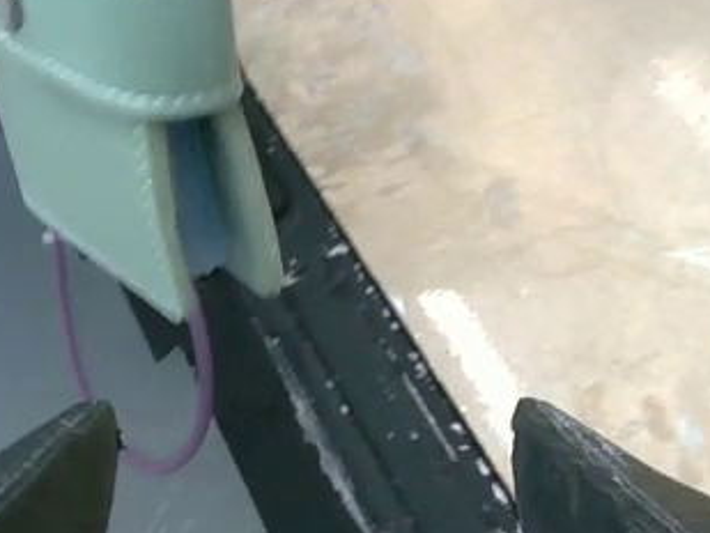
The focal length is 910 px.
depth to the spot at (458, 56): 45 cm
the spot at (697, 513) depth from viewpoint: 9 cm
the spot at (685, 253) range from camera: 37 cm
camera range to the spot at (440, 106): 44 cm
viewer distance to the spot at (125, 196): 14 cm
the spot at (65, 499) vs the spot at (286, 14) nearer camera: The spot at (65, 499)
